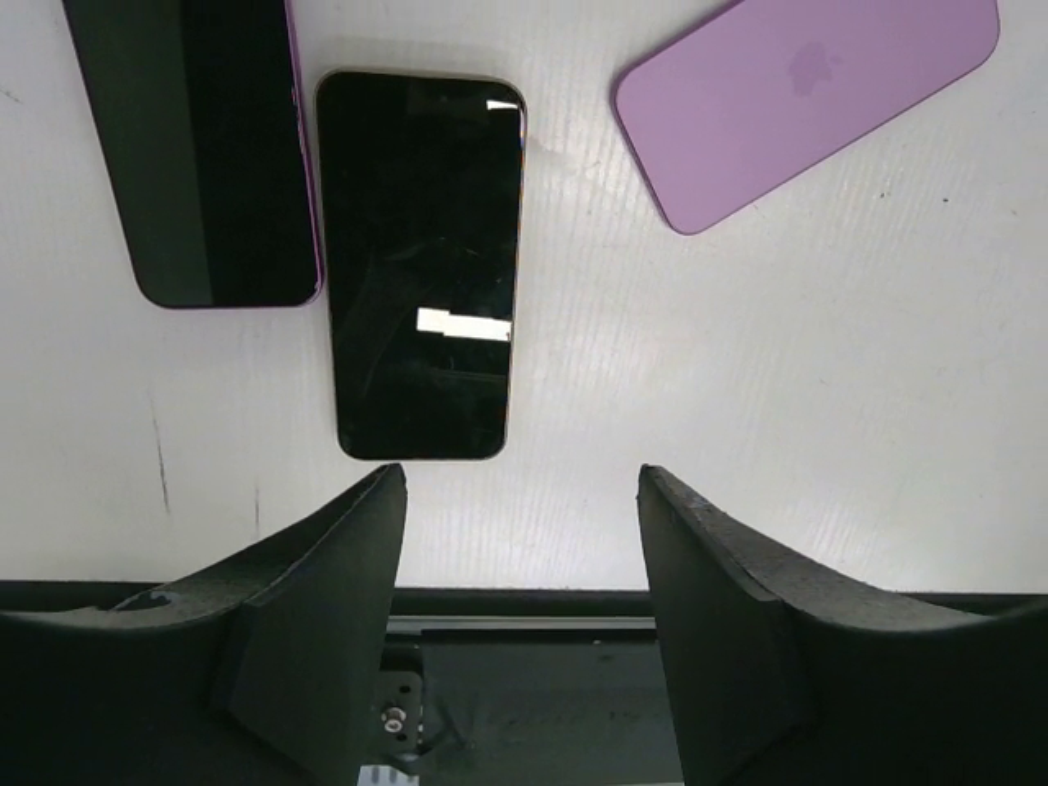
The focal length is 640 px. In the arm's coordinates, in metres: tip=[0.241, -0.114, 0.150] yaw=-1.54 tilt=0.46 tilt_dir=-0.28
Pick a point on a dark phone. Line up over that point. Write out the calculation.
Dark phone: pixel (190, 82)
Where the gripper would land: (477, 312)
Error right in the picture ≈ -0.096 m
Error up in the picture ≈ 0.088 m
Picture right, in the arm's axes = (cos(yaw), sin(yaw)) = (cos(-1.54), sin(-1.54)) = (0.031, -1.000)
Picture up, in the arm's axes = (-sin(yaw), cos(yaw)) = (1.000, 0.031)
Move = error right × picture right + error up × picture up = -0.096 × (0.031, -1.000) + 0.088 × (1.000, 0.031) = (0.085, 0.099) m
Target = tip + move = (0.241, -0.114) + (0.085, 0.099) = (0.326, -0.015) m
Length of the move = √(0.085² + 0.099²) = 0.130 m
Lined up to begin with (within 0.02 m)? 0.130 ≥ 0.02, so no
